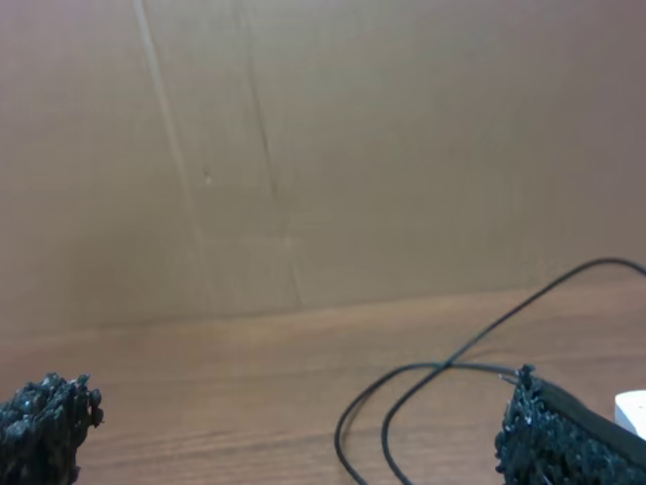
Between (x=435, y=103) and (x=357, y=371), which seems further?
(x=435, y=103)

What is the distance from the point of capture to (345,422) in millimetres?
431

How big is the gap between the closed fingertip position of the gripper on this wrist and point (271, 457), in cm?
35.3

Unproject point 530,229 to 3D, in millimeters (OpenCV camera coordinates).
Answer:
(276, -17, 597)

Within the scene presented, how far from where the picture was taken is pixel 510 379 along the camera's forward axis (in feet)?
1.461

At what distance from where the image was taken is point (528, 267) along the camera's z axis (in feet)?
2.008

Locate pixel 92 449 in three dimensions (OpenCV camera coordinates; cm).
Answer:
(-25.1, 22.5, 45.9)

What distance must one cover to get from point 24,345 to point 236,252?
0.448 metres

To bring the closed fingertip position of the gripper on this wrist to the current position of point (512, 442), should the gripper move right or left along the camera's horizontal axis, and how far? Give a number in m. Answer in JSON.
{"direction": "right", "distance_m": 0.046}

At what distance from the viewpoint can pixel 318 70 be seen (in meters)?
0.573

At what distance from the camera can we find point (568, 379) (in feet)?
1.416

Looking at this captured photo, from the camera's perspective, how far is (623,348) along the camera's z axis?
1.507 ft

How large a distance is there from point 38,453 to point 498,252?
2.002ft

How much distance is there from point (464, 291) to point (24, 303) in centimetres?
75.8

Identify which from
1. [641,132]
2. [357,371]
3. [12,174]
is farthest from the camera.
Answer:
[12,174]

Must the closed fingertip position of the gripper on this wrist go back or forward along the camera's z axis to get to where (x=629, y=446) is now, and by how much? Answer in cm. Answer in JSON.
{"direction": "back", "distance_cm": 2.8}

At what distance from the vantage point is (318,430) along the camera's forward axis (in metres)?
0.427

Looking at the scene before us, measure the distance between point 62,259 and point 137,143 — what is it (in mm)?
259

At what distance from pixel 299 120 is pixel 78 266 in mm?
455

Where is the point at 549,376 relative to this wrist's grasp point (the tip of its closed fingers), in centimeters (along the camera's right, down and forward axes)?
(22.8, 9.7, 34.5)

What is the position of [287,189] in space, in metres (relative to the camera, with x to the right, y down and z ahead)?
(-0.052, -0.077, 0.629)

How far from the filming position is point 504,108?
1.828 ft

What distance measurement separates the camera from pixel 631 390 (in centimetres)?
40.4

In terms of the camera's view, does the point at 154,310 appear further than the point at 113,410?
Yes

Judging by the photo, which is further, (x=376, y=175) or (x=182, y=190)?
(x=182, y=190)

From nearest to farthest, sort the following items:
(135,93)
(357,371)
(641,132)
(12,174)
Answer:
(357,371) → (641,132) → (135,93) → (12,174)

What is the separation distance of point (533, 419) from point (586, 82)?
1.876ft
